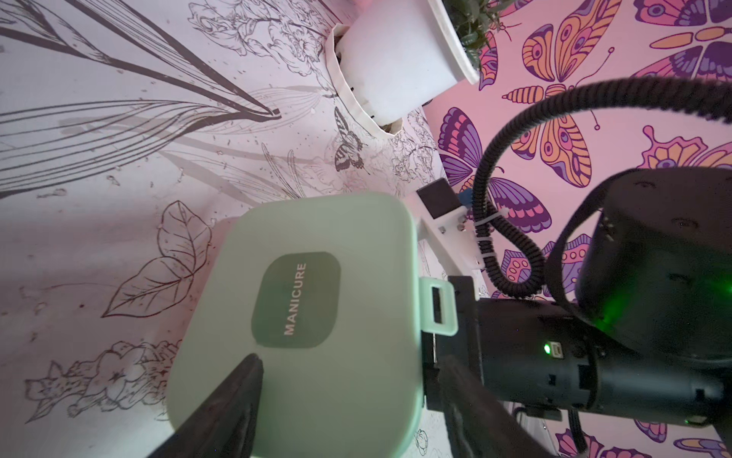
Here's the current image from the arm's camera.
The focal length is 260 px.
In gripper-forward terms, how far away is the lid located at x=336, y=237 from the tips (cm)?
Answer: 4.6 centimeters forward.
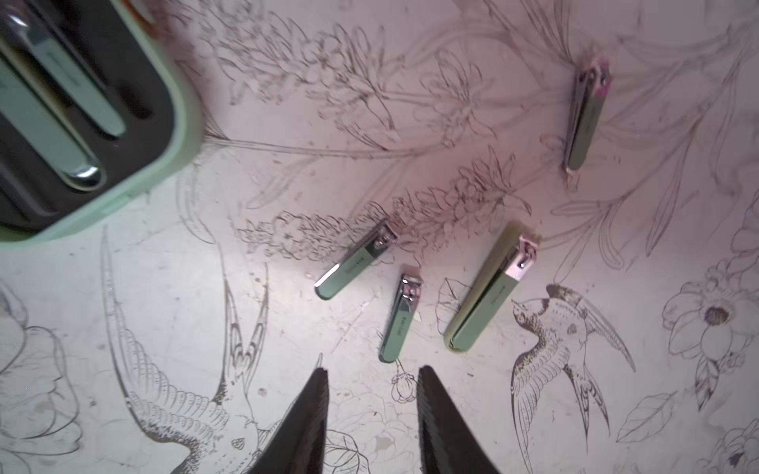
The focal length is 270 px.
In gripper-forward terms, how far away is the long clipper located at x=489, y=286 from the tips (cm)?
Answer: 6.9 centimeters forward.
